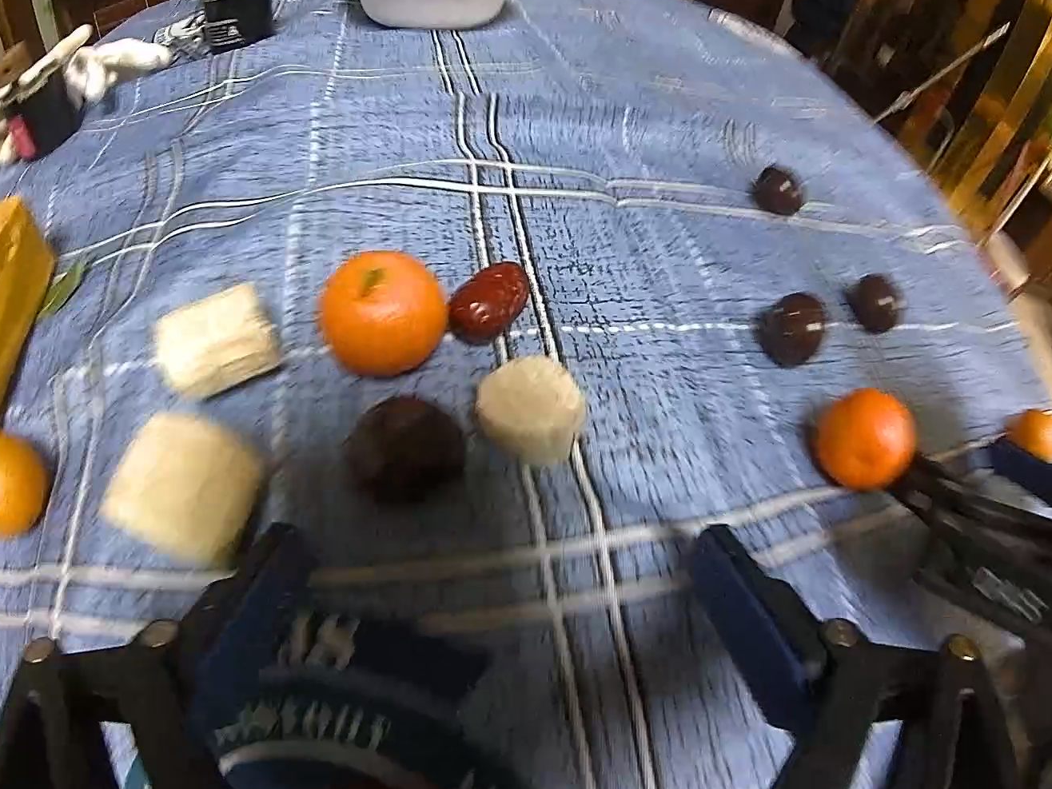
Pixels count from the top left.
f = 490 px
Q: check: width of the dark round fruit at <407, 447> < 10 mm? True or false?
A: False.
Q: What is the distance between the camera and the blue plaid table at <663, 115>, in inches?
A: 9.8 in.
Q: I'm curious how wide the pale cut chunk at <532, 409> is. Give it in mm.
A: 29 mm.
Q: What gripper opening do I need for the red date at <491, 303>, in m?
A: 0.019 m.
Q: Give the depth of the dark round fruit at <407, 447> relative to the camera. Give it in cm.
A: 11.2 cm.
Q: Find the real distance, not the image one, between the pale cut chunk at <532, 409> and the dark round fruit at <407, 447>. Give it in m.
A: 0.033 m.
